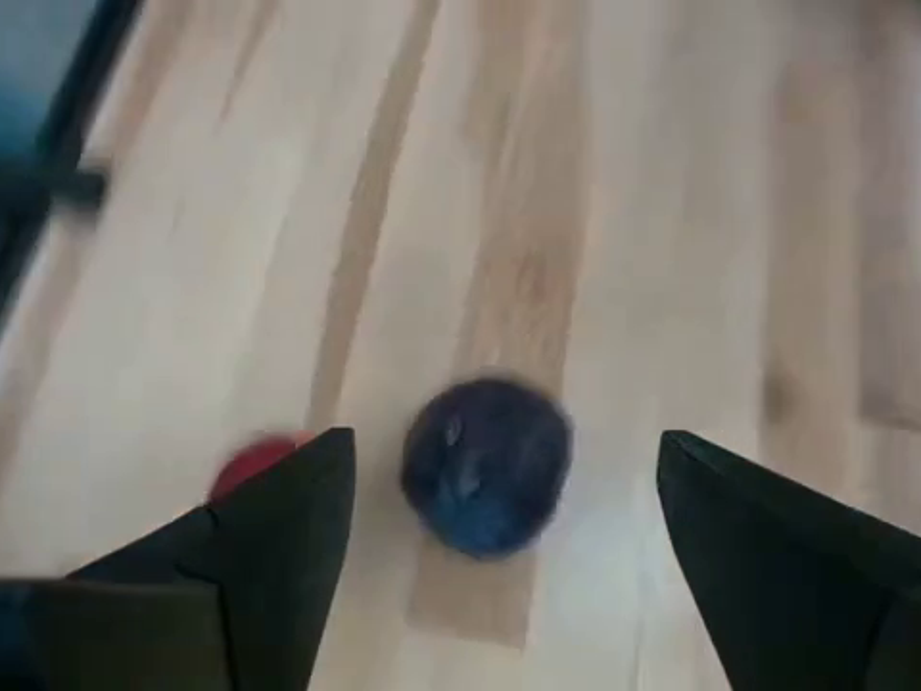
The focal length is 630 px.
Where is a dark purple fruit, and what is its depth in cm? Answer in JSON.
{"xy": [488, 467], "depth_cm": 20.0}
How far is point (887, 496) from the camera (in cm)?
26.0
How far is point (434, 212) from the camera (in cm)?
28.5
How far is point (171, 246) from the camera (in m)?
0.269
